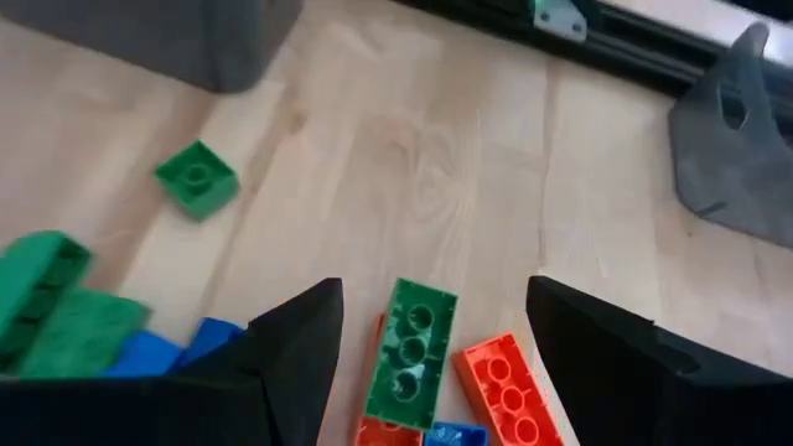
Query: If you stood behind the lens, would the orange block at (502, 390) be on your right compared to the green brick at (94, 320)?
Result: yes
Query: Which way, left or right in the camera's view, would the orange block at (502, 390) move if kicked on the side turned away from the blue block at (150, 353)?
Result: left
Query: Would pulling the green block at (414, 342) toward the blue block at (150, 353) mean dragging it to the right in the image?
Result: no
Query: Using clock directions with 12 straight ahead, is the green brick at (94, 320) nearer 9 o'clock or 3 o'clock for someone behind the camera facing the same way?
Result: 9 o'clock
